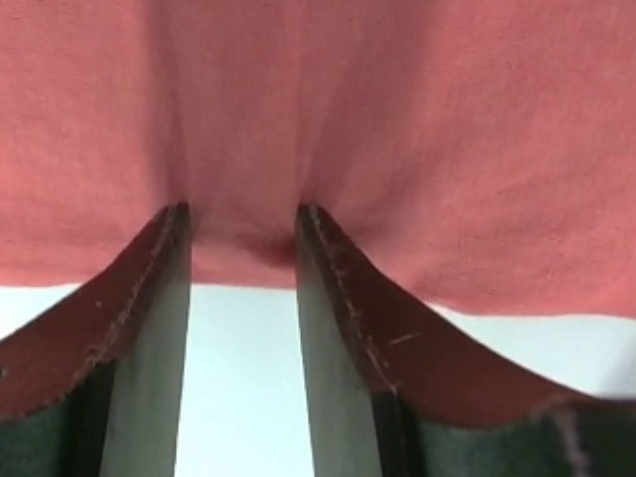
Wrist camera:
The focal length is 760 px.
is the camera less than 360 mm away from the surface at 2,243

Yep

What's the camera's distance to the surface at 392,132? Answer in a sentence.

From where the picture was taken, the surface at 392,132 is about 143 mm away.

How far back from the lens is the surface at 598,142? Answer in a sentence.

The distance between the lens and the surface at 598,142 is 142 mm.

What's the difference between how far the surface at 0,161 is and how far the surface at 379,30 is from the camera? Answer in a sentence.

Along the viewing axis, the surface at 0,161 lies beyond the surface at 379,30 by 24 mm.

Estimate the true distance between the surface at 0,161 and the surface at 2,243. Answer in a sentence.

Between the surface at 0,161 and the surface at 2,243, the distance is 25 mm.

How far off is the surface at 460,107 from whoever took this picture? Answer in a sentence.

The surface at 460,107 has a depth from the camera of 139 mm.

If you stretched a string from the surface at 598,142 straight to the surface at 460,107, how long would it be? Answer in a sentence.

The surface at 460,107 lies at a distance from the surface at 598,142 of about 27 mm.

